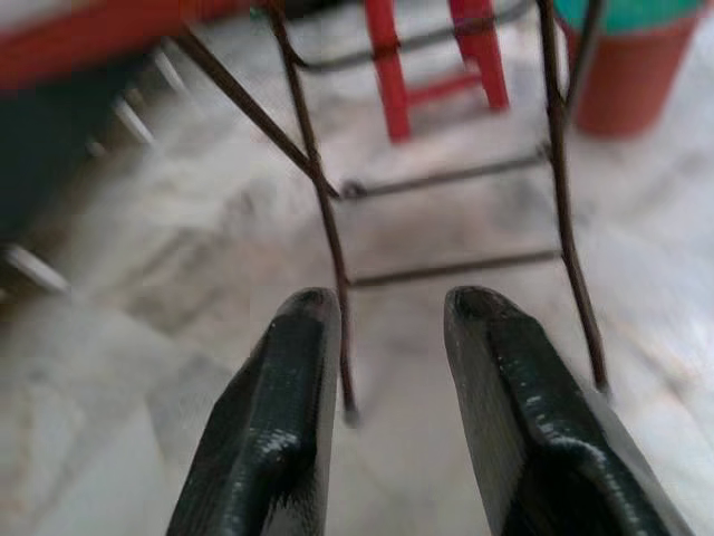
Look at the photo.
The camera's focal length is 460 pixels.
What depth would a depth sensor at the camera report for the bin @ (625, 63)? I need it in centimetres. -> 88.5
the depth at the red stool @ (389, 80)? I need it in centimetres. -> 112.5
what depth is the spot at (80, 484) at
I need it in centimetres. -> 89.2
